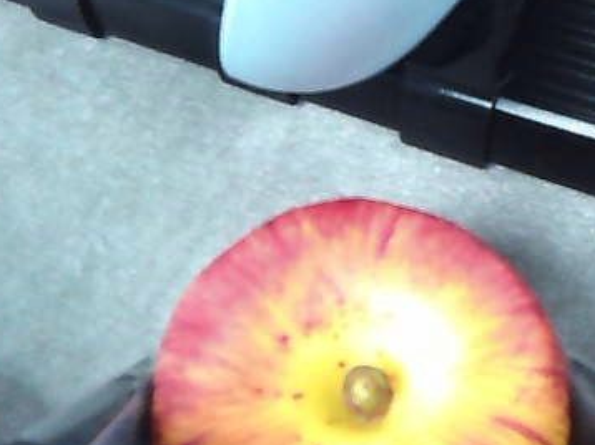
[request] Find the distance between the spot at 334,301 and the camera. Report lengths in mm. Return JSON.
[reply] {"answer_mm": 112}
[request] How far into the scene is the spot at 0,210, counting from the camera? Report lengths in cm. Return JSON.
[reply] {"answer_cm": 21.3}
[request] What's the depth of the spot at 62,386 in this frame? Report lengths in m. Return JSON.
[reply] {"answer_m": 0.186}
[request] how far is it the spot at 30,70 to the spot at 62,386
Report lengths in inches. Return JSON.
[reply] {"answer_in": 3.9}
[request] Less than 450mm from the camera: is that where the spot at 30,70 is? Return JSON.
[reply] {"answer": true}
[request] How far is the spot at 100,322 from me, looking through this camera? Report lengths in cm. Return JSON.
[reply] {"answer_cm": 19.1}
